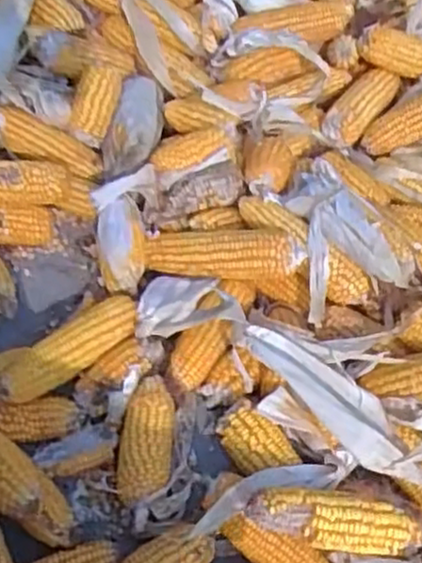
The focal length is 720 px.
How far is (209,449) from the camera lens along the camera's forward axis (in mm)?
678

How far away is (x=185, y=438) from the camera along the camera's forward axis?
68.6 centimetres

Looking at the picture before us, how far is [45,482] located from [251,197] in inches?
13.82

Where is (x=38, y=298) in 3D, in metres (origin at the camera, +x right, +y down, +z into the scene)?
(-0.182, 0.019, 0.766)

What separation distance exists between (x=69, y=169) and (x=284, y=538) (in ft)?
1.527

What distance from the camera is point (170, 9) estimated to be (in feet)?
3.040

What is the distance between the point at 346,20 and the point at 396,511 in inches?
23.86

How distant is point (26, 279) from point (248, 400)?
28.4 cm

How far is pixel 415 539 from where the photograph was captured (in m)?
0.601

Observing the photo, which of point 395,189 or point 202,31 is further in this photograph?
point 202,31

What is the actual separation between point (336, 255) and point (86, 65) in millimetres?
367

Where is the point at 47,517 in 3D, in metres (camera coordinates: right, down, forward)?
(-0.139, 0.201, 0.604)

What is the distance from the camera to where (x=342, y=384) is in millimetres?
647

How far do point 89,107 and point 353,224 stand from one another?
34.3 centimetres

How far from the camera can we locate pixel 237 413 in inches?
25.57

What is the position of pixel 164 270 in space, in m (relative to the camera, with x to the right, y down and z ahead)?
(-0.048, -0.010, 0.749)

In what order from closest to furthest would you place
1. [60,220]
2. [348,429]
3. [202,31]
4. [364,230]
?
[348,429], [364,230], [60,220], [202,31]

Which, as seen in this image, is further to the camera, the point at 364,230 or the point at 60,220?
the point at 60,220

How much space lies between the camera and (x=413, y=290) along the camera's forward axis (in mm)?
698

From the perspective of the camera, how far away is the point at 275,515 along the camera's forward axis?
56.0cm

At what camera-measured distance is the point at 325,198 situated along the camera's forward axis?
0.721 m

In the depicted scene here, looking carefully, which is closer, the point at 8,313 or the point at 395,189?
the point at 8,313

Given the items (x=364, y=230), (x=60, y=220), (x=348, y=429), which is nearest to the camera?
(x=348, y=429)
